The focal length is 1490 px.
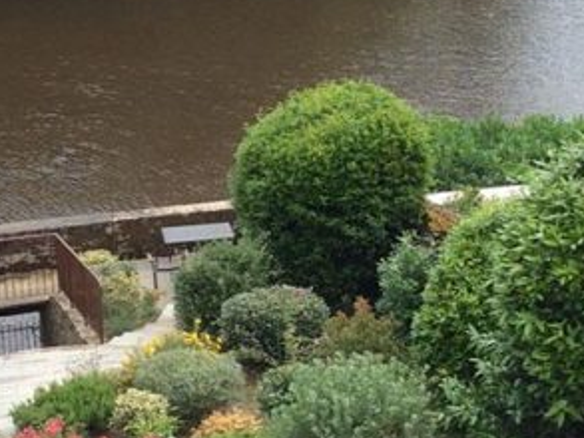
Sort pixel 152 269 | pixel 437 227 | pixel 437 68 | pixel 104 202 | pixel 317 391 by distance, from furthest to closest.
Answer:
pixel 437 68, pixel 104 202, pixel 152 269, pixel 437 227, pixel 317 391

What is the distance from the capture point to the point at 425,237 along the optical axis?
46.5ft

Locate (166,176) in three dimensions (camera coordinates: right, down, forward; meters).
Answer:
(-2.16, -0.74, 25.48)

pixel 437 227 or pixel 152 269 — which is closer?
pixel 437 227

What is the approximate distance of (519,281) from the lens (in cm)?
715

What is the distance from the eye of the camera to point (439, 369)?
11085 millimetres

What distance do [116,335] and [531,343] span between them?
8.59 metres

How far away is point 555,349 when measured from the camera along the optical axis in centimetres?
705

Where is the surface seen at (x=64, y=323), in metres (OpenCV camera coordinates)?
(-2.52, 1.16, 16.42)

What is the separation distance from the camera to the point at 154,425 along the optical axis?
11.1 meters

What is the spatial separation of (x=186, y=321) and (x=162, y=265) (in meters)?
3.80

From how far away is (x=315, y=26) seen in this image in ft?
110

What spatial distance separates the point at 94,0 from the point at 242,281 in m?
23.1

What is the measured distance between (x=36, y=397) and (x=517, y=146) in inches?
387

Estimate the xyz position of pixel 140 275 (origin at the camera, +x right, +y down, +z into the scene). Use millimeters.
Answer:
(-1801, 675, 17648)

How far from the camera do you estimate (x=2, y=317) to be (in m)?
17.5

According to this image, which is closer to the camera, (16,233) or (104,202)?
(16,233)

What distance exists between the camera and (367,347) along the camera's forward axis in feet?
40.2

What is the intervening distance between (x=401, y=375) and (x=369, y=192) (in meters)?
3.66

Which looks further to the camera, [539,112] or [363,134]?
[539,112]

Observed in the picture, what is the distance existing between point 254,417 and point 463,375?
1668 mm

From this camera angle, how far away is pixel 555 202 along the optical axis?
7.23 m

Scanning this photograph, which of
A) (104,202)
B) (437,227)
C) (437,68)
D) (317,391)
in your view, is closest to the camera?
(317,391)
